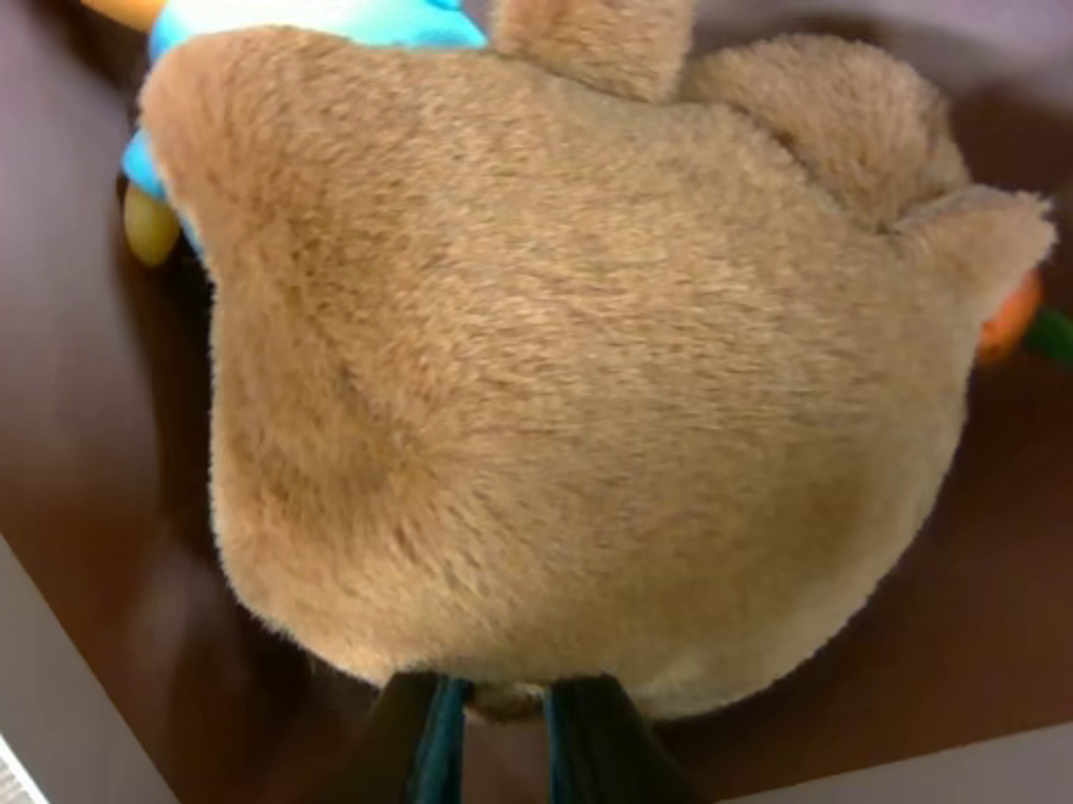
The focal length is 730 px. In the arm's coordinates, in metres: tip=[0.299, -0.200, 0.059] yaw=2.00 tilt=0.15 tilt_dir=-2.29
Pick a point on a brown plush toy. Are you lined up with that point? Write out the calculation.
Brown plush toy: pixel (615, 269)
Spot straight below the gripper: (504, 659)
Gap right in the image ≈ 0.013 m
Gap up in the image ≈ 0.051 m
Image right, in the arm's axes = (cos(yaw), sin(yaw)) = (cos(2.00), sin(2.00)) = (-0.416, 0.909)
Image up, in the arm's axes = (-sin(yaw), cos(yaw)) = (-0.909, -0.416)
Move = gap right × image right + gap up × image up = 0.013 × (-0.416, 0.909) + 0.051 × (-0.909, -0.416) = (-0.052, -0.009) m
New position = tip + move = (0.299, -0.200) + (-0.052, -0.009) = (0.247, -0.209) m
Length of the move = √((-0.052)² + (-0.009)²) = 0.053 m
Lined up (within 0.02 m)? 0.053 ≥ 0.02, so no
